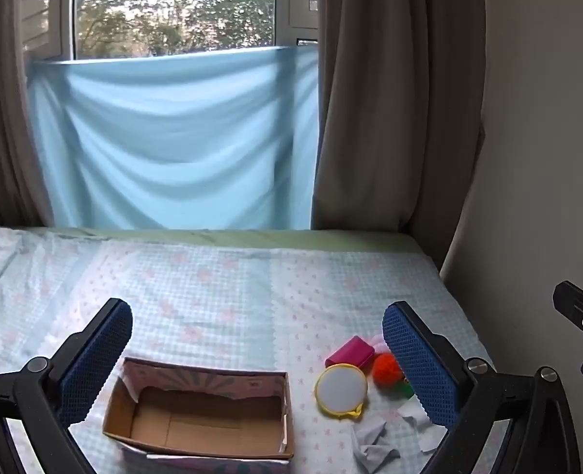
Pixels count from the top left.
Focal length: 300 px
From the look of it, the point at (42, 279) is 0.72 m from the camera.
Along the optical axis, the point at (181, 6) is offset behind the point at (245, 344) by 0.13 m.
The camera is separated from the point at (437, 4) by 0.64 m.
From the viewpoint of this photo, the point at (40, 218) is 0.97 m away.
The point at (268, 262) appears at a camera distance of 0.90 m.
